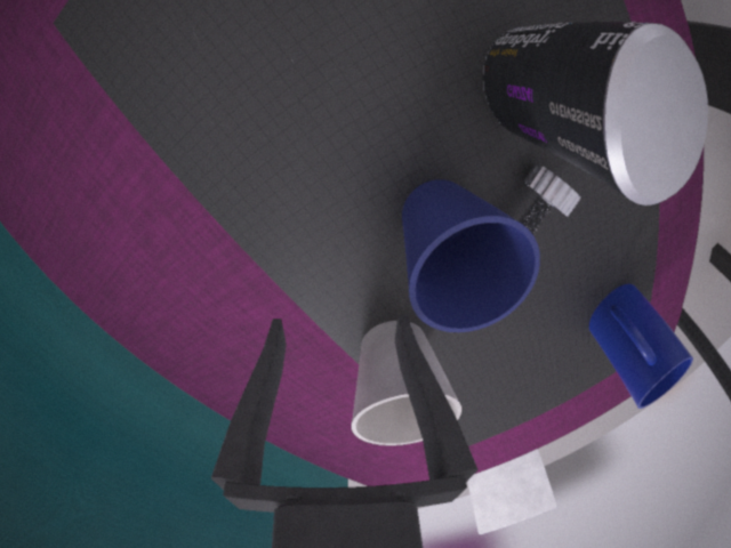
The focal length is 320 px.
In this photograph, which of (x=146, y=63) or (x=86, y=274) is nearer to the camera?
(x=146, y=63)

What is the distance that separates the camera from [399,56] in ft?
0.49

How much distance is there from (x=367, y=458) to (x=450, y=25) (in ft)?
1.73

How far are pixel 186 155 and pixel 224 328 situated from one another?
0.497 feet

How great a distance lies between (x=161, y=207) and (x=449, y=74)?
0.21m

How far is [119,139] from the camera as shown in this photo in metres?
0.15

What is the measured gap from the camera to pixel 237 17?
126 millimetres

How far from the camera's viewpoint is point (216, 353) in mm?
277

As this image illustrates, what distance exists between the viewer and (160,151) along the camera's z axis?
0.541 feet

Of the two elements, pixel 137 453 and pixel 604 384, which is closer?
pixel 137 453

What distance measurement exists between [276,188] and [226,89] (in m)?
0.07

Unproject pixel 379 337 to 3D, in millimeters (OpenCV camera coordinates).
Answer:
(12, 51, 253)

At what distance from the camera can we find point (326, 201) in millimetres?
199

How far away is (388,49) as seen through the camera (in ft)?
0.48

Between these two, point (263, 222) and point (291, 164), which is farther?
point (263, 222)

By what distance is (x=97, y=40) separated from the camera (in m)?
0.11

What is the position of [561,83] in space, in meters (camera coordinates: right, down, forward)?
(0.077, -0.072, 0.092)
